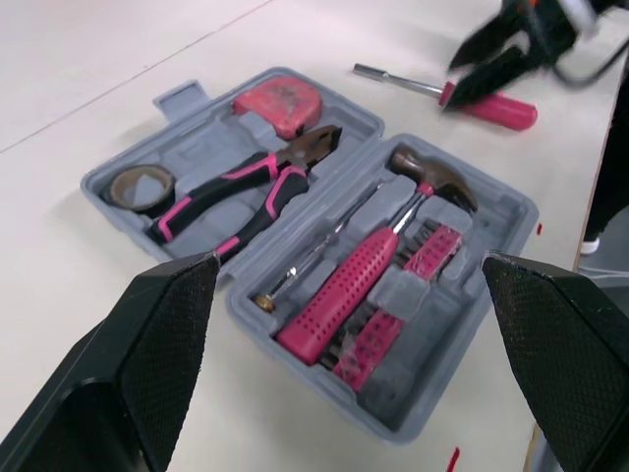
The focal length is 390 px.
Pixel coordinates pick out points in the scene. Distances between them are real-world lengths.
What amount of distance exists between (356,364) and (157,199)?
162 mm

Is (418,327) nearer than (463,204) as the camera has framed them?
Yes

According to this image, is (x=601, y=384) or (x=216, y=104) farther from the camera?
(x=216, y=104)

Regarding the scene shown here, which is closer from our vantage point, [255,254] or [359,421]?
[359,421]

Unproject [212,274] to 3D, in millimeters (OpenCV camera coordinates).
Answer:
(-25, 10, 95)

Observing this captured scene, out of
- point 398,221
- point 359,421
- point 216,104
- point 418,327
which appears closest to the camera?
point 359,421

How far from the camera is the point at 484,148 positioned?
33.4cm

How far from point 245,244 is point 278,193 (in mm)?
43

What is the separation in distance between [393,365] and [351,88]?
25.9 centimetres

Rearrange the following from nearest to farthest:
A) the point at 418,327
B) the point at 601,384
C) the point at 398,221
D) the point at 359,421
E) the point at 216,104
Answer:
the point at 601,384
the point at 359,421
the point at 418,327
the point at 398,221
the point at 216,104

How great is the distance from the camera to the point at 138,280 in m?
0.075

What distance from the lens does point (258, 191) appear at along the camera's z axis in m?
0.266

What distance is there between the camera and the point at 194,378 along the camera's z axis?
0.082m

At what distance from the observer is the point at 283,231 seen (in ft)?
0.782

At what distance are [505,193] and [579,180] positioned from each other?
0.100m

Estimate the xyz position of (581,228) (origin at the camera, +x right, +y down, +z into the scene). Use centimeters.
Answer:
(20.4, -0.5, 29.4)

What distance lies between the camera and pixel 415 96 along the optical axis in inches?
14.45

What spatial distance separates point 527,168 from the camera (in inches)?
12.85

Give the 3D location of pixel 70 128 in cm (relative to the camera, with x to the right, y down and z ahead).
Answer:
(-18.9, -8.2, 29.6)

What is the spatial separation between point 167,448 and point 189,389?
1.2 centimetres

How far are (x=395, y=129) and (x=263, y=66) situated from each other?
0.466 ft

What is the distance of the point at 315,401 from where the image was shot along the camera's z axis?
0.652 feet

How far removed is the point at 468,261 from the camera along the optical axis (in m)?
0.247
